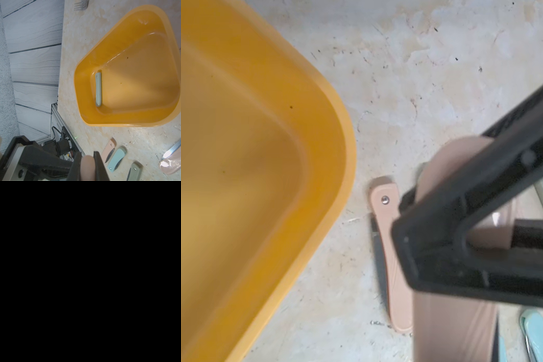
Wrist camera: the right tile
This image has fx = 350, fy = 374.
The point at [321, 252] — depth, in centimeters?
Approx. 24.0 centimeters

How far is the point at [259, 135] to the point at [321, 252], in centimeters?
Approx. 7.8 centimeters

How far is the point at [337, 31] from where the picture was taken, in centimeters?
Approx. 25.9 centimeters

